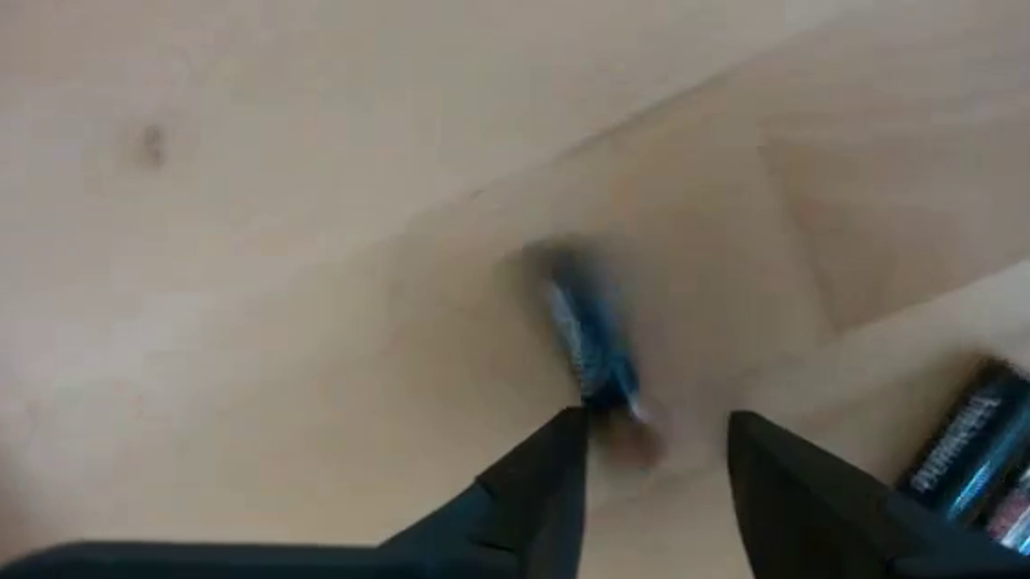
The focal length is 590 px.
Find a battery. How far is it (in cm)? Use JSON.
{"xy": [985, 431], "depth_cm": 9.6}
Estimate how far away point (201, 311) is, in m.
0.108
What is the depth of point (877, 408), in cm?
10.4
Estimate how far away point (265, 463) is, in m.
0.116
